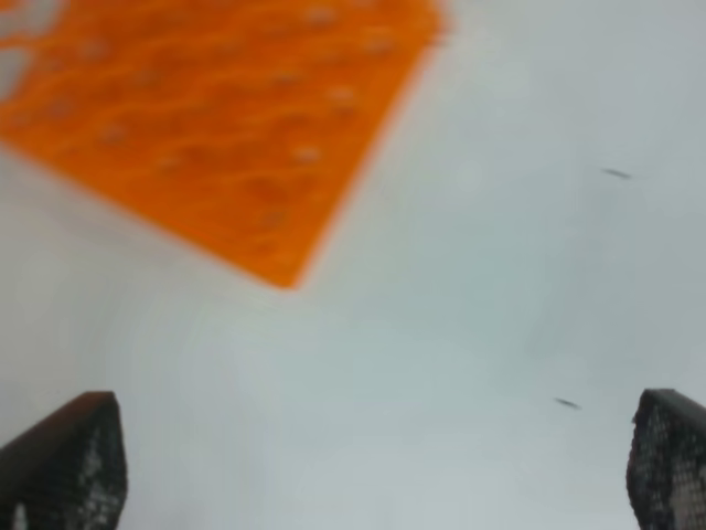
the spot at (x=269, y=41) z distance from camera = 0.344 m.
the spot at (x=606, y=282) camera range = 0.361 m.
the rack seen at (x=233, y=123) camera distance = 0.342 m.
foreground pick, the spot at (x=65, y=511) vs the spot at (x=339, y=294) = The spot at (x=65, y=511).
the spot at (x=280, y=481) observed depth = 0.368 m.
the rack seen at (x=233, y=123)–the spot at (x=273, y=384) distance = 0.144 m.
